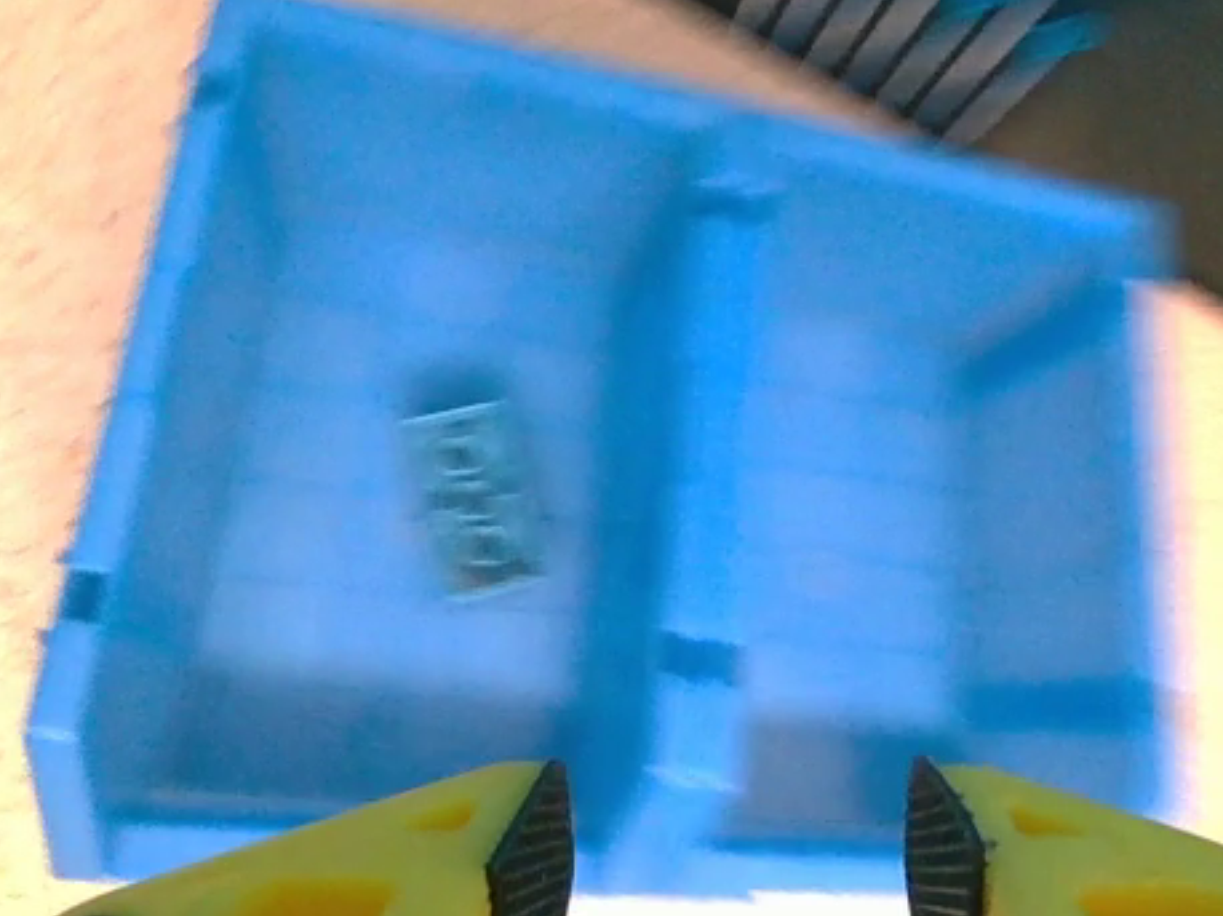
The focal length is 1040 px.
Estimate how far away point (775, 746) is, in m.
0.385
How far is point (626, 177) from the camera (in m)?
0.346
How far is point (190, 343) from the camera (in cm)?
27.2
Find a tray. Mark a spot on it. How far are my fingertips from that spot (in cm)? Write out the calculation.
Where the fingertips would meet: at (740, 815), depth: about 9.3 cm
Tray: at (679, 383), depth: about 30.5 cm
Forward = object depth - fingertip depth = 30.5 - 9.3 = 21.2 cm
Right of the fingertips: about -1.5 cm
Down from the fingertips: about -4.9 cm
Total distance = sqrt(forward^2 + right^2 + down^2) = sqrt(21.2^2 + (-1.5)^2 + (-4.9)^2) = 21.8 cm
